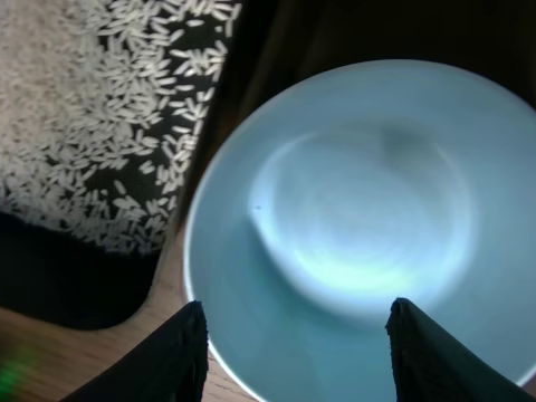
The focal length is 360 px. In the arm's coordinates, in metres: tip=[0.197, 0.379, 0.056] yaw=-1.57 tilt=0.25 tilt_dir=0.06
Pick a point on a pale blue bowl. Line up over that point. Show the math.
Pale blue bowl: pixel (390, 189)
Spot straight below the gripper: (293, 254)
Gap right in the picture ≈ 0.039 m
Gap up in the picture ≈ 0.029 m
Picture right, in the arm's axes = (cos(yaw), sin(yaw)) = (cos(-1.57), sin(-1.57)) = (0.001, -1.000)
Picture up, in the arm's axes = (-sin(yaw), cos(yaw)) = (1.000, 0.001)
Move = gap right × picture right + gap up × picture up = 0.039 × (0.001, -1.000) + 0.029 × (1.000, 0.001) = (0.029, -0.039) m
Goal = tip + move = (0.197, 0.379) + (0.029, -0.039) = (0.226, 0.340) m
Length of the move = √(0.029² + (-0.039)²) = 0.049 m
Lined up before moving (within 0.02 m)? 0.049 ≥ 0.02, so no
